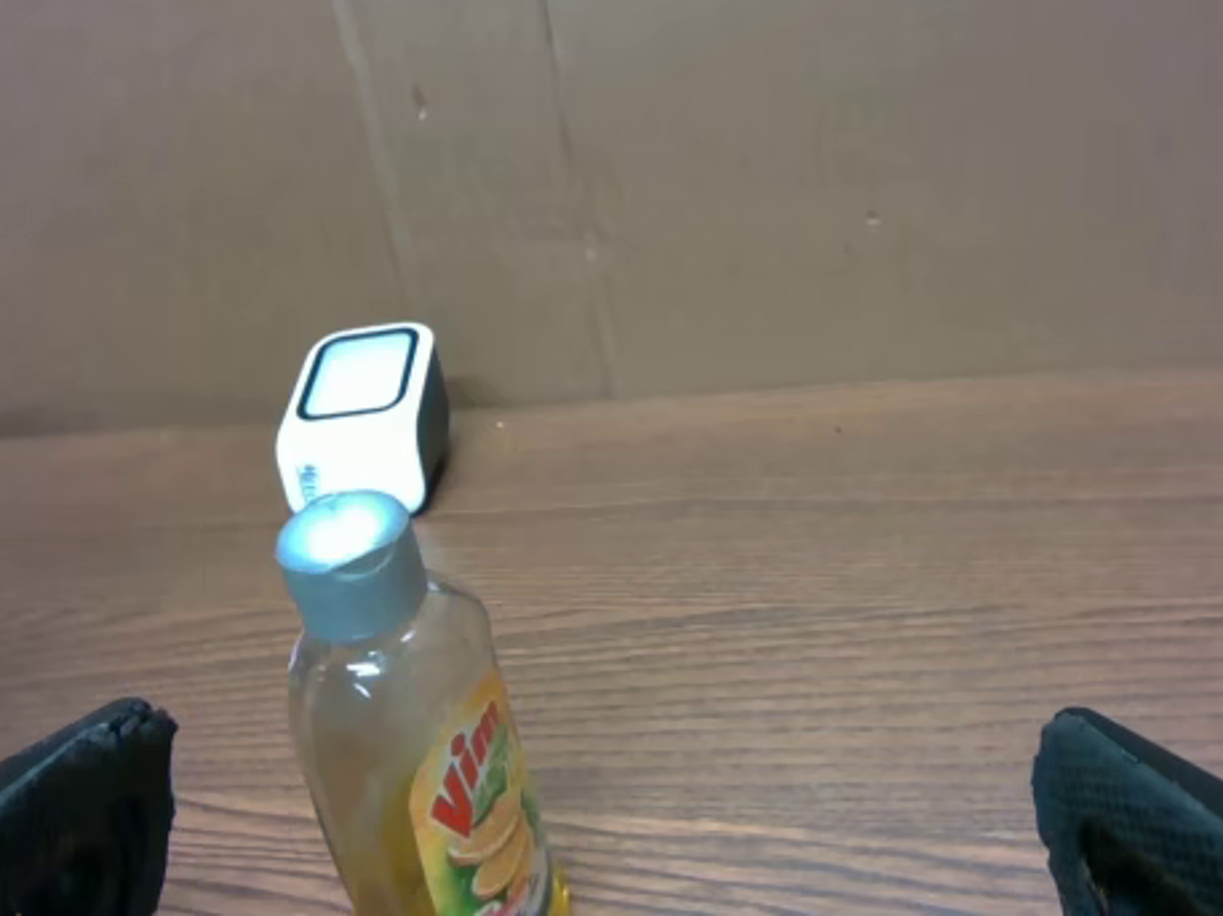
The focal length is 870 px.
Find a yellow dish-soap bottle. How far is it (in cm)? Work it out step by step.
Location: (420, 781)
Edges: (297, 749), (504, 688)
Size in the image = √((504 − 297)² + (749 − 688)²) = 216 px
True size ≈ 5.4 cm
Depth = focal length × true size / size in the image = 870 × 5.4 / 216 = 21.8 cm
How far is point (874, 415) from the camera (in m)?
0.57
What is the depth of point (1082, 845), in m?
0.09
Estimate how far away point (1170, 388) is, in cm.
53.9
